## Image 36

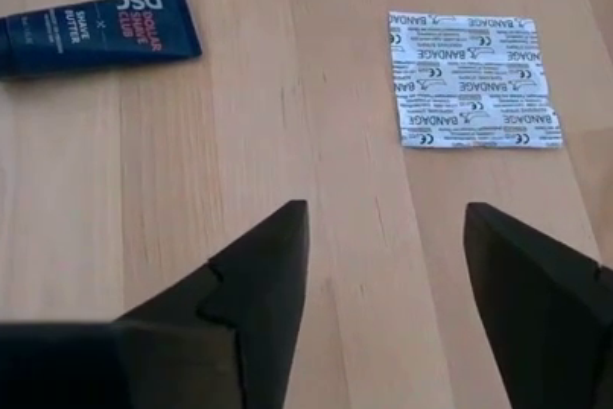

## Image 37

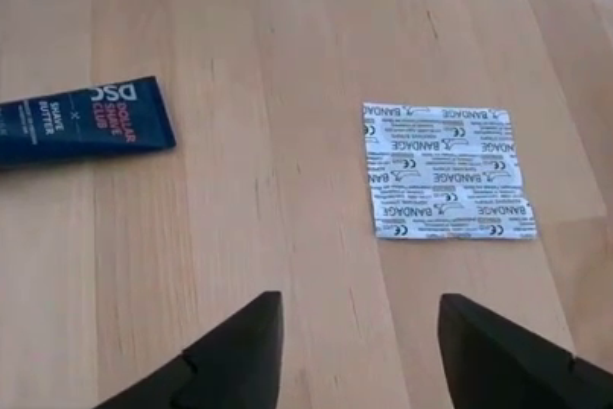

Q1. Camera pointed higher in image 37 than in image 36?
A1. yes

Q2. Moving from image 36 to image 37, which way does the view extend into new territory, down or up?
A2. up

